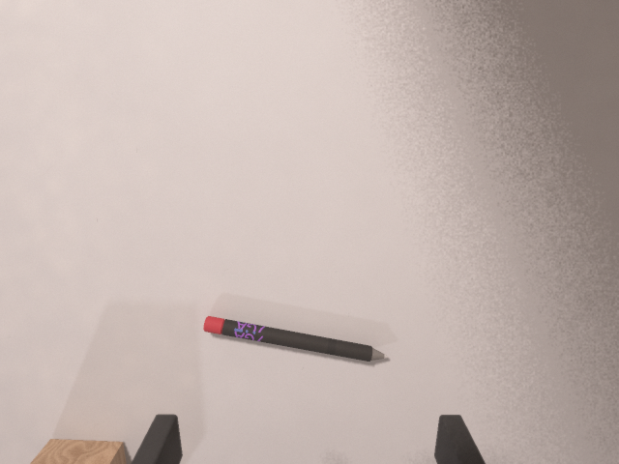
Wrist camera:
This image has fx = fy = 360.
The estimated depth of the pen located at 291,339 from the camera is twenty-four centimetres.
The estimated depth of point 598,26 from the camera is nineteen centimetres.
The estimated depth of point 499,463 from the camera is twenty-eight centimetres.
